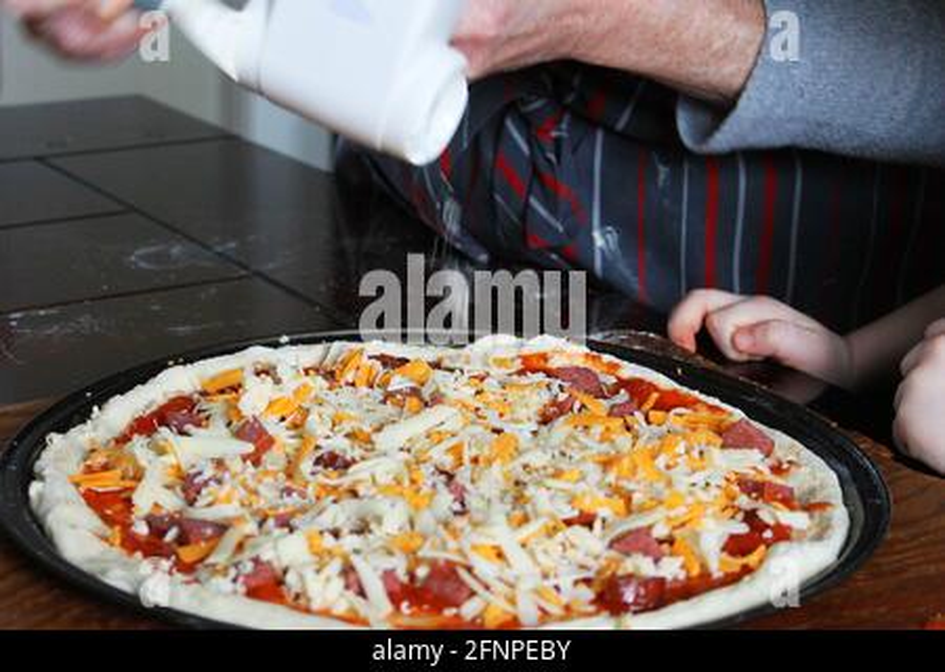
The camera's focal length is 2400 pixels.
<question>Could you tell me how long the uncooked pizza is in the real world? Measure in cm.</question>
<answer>32.5</answer>
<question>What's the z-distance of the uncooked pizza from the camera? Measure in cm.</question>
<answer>95.2</answer>
